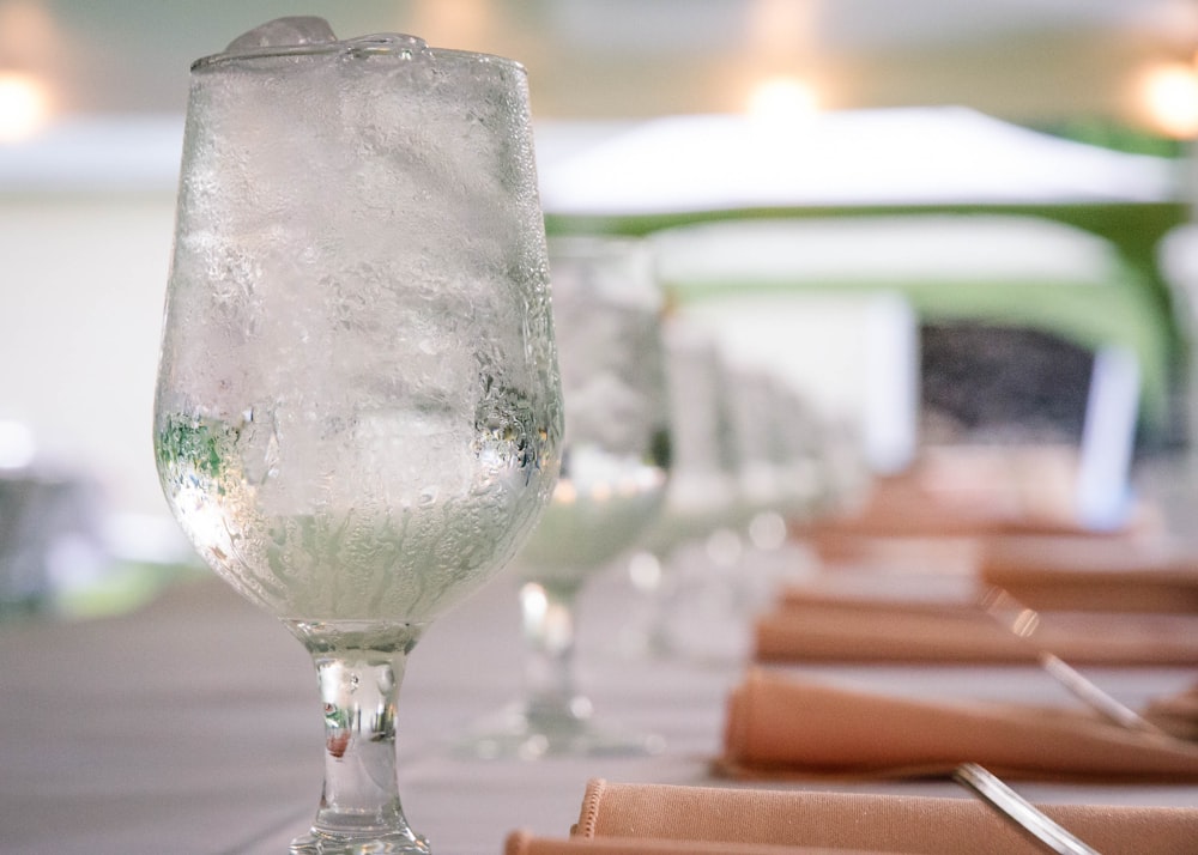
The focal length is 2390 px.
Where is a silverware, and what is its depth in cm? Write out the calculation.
Pixel: (1057, 666)
Opposite edges: (985, 594), (1162, 735)
Size in pixels = sqrt((1162 - 985)**2 + (735 - 594)**2) = 226 px
Physical size ~ 8.1 cm
Distance from the camera = focal length * physical size / size in pixels = 2390 * 8.1 / 226 = 85.7 cm
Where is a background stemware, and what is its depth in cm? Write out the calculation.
Pixel: (590, 485)
Opposite edges: (546, 755), (625, 241)
Size in pixels = sqrt((625 - 546)**2 + (755 - 241)**2) = 520 px
Physical size ~ 16.5 cm
Distance from the camera = focal length * physical size / size in pixels = 2390 * 16.5 / 520 = 75.8 cm
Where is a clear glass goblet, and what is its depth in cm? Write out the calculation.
Pixel: (358, 361)
Opposite edges: (352, 43), (364, 852)
Size in pixels = sqrt((364 - 352)**2 + (852 - 43)**2) = 809 px
Physical size ~ 18.0 cm
Distance from the camera = focal length * physical size / size in pixels = 2390 * 18.0 / 809 = 53.2 cm
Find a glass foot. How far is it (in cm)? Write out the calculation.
Pixel: (552, 739)
Opposite edges: (461, 741), (663, 741)
Size in pixels = 663 - 461 = 202 px
Physical size ~ 5.9 cm
Distance from the camera = focal length * physical size / size in pixels = 2390 * 5.9 / 202 = 69.8 cm
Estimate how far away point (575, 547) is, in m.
0.754
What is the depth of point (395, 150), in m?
0.531
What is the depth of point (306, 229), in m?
0.527
